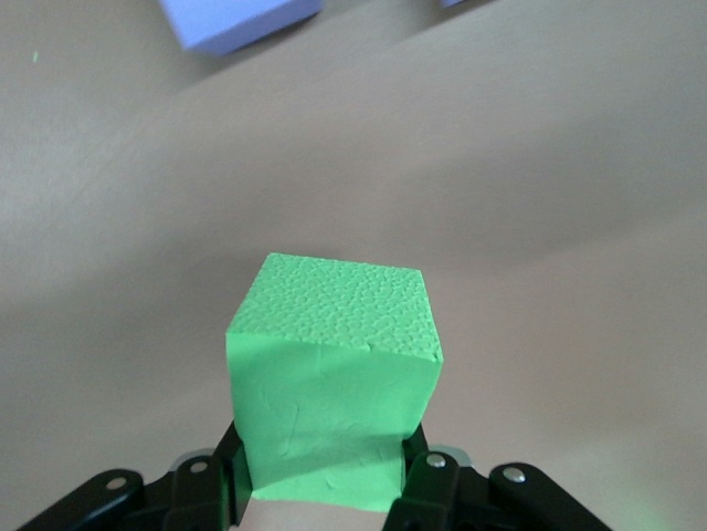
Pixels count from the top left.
<question>the camera and the point at (80,139) more than 0.5 m apart? Answer yes or no.</question>
<answer>no</answer>
<question>What is the distance between the point at (337,439) and the point at (611,343), measured point to point?</question>
<answer>0.268 m</answer>
<question>How much extra depth does the point at (325,120) have over the point at (337,439)?</question>
<answer>0.120 m</answer>
<question>What's the depth of the point at (211,33) in this frame?</question>
<answer>0.175 m</answer>
